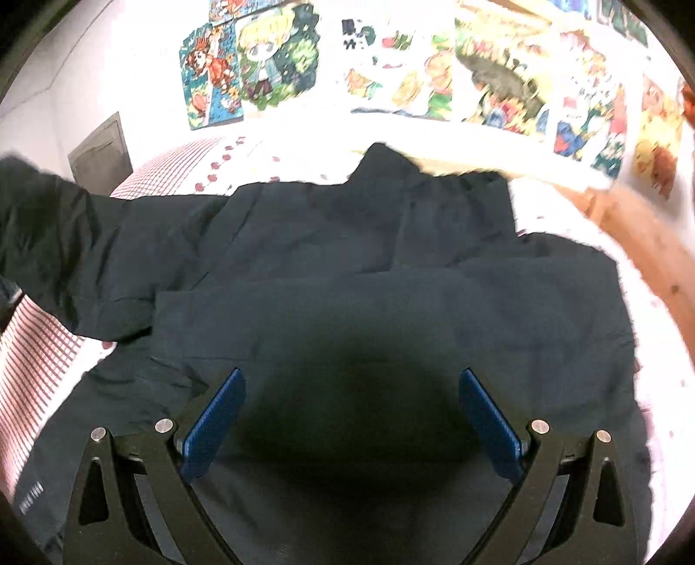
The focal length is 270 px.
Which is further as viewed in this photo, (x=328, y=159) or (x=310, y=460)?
(x=328, y=159)

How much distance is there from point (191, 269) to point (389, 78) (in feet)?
1.97

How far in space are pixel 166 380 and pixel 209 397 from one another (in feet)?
0.43

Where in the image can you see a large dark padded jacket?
[348,270]

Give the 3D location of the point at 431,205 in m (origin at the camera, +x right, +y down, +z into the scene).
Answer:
(0.110, -0.102, 0.331)

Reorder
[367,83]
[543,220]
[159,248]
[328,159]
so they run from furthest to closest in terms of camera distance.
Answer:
1. [367,83]
2. [328,159]
3. [543,220]
4. [159,248]

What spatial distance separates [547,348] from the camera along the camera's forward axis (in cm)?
16.5

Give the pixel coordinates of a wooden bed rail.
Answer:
[643,244]

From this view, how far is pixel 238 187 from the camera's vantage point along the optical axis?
13.32 inches

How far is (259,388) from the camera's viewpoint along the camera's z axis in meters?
0.16

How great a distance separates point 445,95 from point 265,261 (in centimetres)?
58.0

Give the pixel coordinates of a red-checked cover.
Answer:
(35, 348)

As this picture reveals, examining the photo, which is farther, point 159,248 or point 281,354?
point 159,248

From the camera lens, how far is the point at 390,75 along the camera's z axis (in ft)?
1.62

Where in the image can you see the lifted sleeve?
(48,235)

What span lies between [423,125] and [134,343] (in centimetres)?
69.4

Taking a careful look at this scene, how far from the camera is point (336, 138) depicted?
64.1cm

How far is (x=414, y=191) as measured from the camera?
337 mm

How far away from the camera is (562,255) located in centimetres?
23.2

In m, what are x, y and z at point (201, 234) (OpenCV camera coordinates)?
(-0.171, -0.058, 0.279)

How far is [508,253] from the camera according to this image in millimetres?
261
